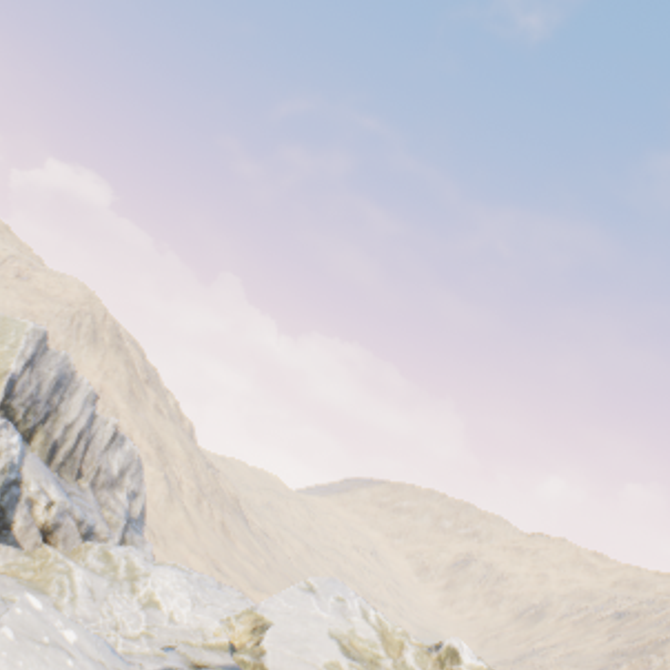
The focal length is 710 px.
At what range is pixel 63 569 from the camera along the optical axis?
22.9 metres

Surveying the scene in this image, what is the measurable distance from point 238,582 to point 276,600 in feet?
146

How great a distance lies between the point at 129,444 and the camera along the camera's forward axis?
127 feet

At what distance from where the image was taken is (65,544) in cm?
2739

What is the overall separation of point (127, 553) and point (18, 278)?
66092 millimetres

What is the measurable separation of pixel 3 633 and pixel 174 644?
6702 mm

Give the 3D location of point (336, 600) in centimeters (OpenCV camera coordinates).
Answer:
(31, 698, 2194)

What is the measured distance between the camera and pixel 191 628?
20.1 meters

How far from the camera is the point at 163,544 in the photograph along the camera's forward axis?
61.1 meters

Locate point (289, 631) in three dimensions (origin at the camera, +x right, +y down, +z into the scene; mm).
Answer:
(-860, 6945, 19816)

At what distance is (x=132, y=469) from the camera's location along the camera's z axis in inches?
1536

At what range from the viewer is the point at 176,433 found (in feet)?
275

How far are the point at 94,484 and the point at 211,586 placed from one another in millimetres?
13340

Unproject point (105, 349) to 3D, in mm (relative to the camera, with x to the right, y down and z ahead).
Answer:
(-23555, 179, 81339)

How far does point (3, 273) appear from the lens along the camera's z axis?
269 ft

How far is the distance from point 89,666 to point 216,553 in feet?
183

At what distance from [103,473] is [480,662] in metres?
22.1

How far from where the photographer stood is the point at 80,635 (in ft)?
47.3
